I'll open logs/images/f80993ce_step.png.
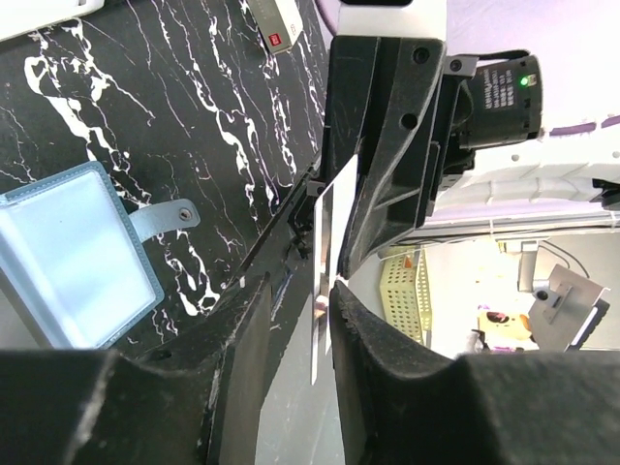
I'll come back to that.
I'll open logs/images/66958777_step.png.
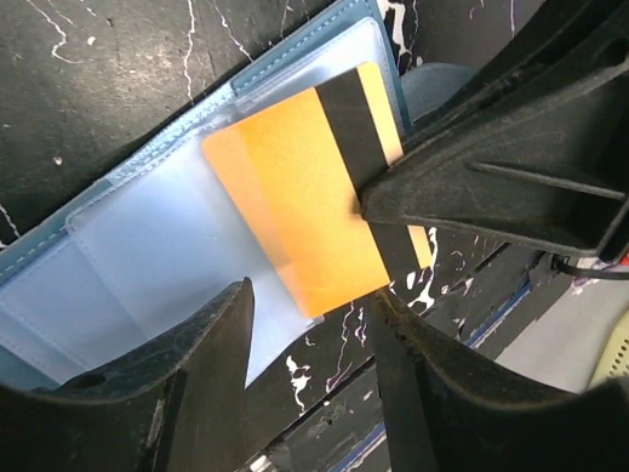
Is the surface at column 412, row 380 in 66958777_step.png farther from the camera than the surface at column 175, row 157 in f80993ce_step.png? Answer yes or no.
No.
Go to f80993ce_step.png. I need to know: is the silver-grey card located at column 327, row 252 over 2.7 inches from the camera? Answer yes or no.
Yes.
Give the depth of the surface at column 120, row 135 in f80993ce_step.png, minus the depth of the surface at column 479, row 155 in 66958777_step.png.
4.4 inches.
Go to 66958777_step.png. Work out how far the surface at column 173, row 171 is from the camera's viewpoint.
5.2 inches.
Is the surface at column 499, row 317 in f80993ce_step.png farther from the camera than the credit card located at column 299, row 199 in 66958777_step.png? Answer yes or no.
Yes.
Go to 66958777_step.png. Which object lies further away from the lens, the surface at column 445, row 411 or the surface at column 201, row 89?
The surface at column 201, row 89.
